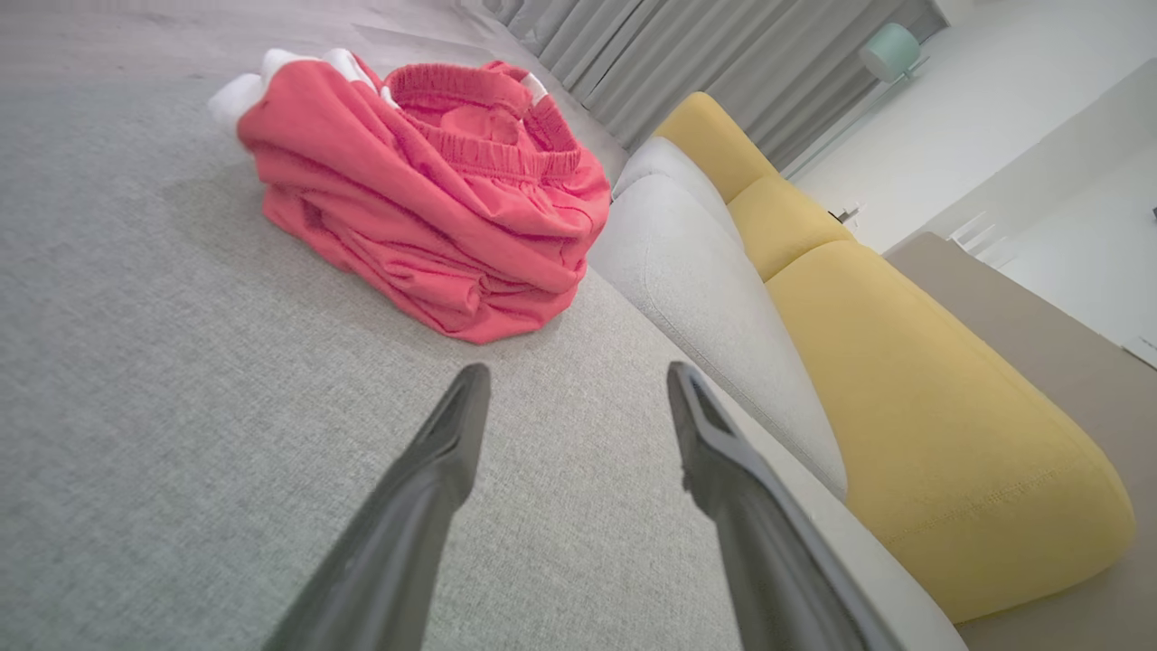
Prompt: What size is the shorts at x=434, y=191 along its longest edge?
1. 10.3 cm 2. 19.3 cm
Response: 2

Prompt: What's the distance from my viewpoint to the shorts at x=434, y=191?
1. 19.8 cm 2. 7.6 cm 3. 12.3 cm 4. 32.0 cm
Response: 1

